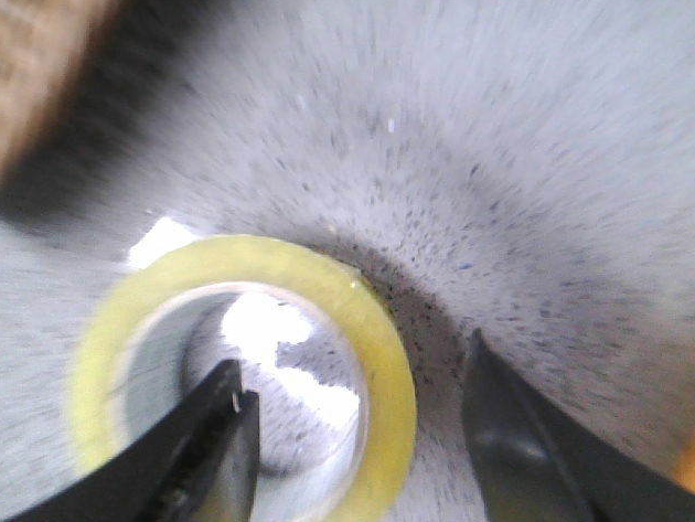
camera range to the spot at pixel (18, 304) (mm)	226
estimated depth of the spot at pixel (444, 338) (mm)	215
depth to the tape near (383, 360) (mm)	170
distance camera to the spot at pixel (591, 29) (mm)	210
the spot at pixel (121, 123) camera range (mm)	222
